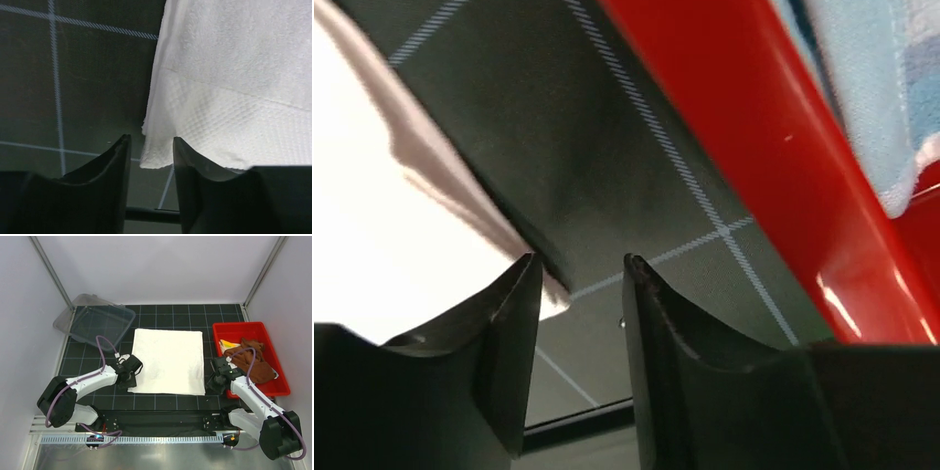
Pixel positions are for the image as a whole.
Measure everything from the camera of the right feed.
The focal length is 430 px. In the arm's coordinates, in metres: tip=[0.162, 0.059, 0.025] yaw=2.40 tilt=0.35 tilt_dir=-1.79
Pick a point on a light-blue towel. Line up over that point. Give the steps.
Light-blue towel: at (863, 37)
Going straight down, the gripper lands at: (589, 237)
Offset right in the image ~ 0.058 m
Offset up in the image ~ 0.080 m
Image right, in the arm's axes = (cos(yaw), sin(yaw)) = (cos(2.40), sin(2.40)) = (-0.737, 0.675)
Image up, in the arm's axes = (-sin(yaw), cos(yaw)) = (-0.675, -0.737)
Move = offset right * image right + offset up * image up = 0.058 * (-0.737, 0.675) + 0.080 * (-0.675, -0.737) = (-0.097, -0.020) m
New position = tip + move = (0.162, 0.059) + (-0.097, -0.020) = (0.065, 0.039) m
Length of the move = sqrt((-0.097)**2 + (-0.020)**2) = 0.099 m
Lined up already (within 0.02 m)? 0.099 >= 0.02, so no
